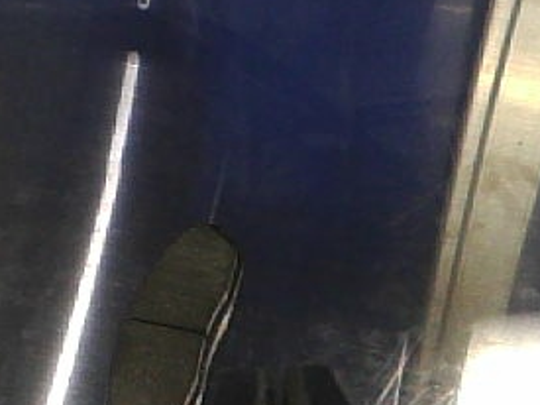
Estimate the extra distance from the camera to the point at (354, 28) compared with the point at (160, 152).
Around 72 mm.

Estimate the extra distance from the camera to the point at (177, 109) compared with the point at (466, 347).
Around 91 mm.

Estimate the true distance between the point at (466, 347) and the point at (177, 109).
Around 182 mm.

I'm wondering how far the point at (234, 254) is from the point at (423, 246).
Around 82 mm.

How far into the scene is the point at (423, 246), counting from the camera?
Around 413 mm.

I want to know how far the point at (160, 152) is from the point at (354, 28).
Around 139 mm.

